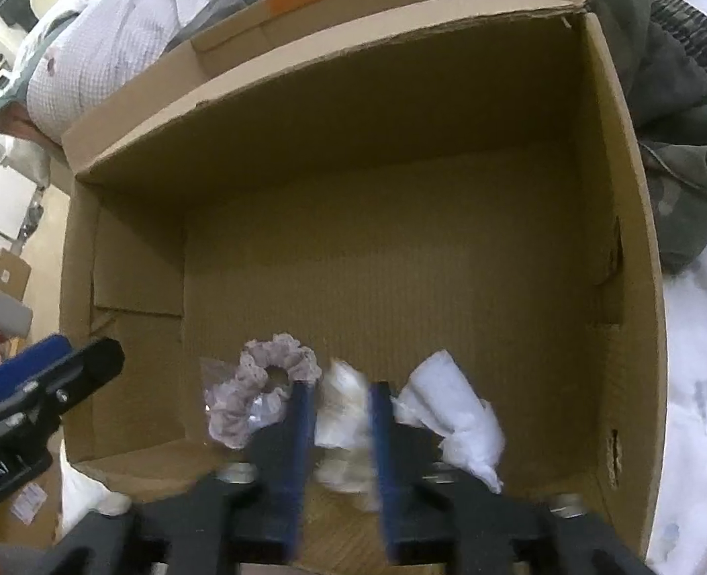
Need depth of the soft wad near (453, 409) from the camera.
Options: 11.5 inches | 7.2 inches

7.2 inches

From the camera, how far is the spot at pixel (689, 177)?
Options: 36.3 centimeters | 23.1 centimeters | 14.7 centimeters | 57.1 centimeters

14.7 centimeters

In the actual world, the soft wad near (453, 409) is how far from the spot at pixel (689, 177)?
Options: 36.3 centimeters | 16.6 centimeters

16.6 centimeters

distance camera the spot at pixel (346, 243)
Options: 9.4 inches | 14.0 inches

9.4 inches

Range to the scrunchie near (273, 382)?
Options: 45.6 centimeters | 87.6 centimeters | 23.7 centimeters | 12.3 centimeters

23.7 centimeters

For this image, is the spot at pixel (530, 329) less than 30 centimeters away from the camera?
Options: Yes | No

Yes

